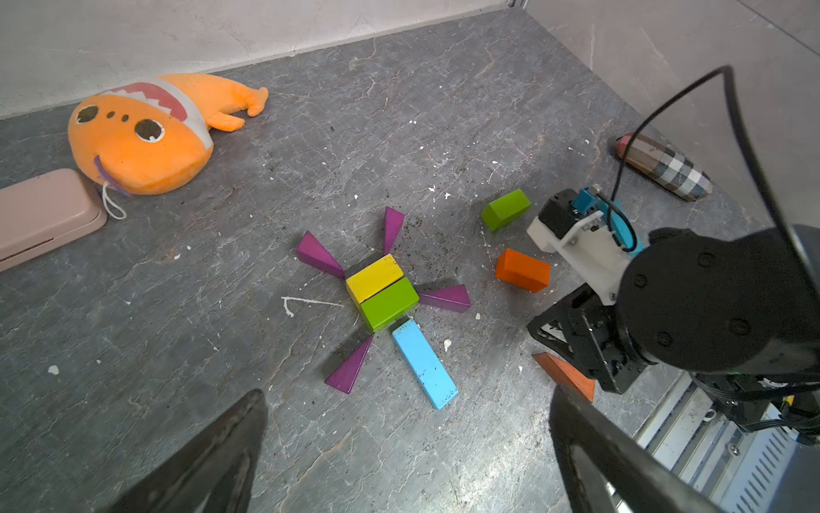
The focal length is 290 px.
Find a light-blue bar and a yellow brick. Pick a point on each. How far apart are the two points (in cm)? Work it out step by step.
Light-blue bar: at (423, 362), depth: about 30.3 cm
Yellow brick: at (373, 277), depth: about 31.8 cm
Offset in the image plane: about 9.9 cm
Depth offset = 31.8 - 30.3 = 1.5 cm
Straight-line distance = sqrt(offset in the image plane^2 + depth offset^2) = sqrt(9.9^2 + 1.5^2) = 10.0 cm
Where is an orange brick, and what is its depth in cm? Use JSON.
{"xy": [522, 270], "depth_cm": 35.4}
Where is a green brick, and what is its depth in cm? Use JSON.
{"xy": [389, 304], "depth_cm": 30.8}
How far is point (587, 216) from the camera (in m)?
0.244
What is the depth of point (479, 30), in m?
0.622
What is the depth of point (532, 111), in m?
0.536
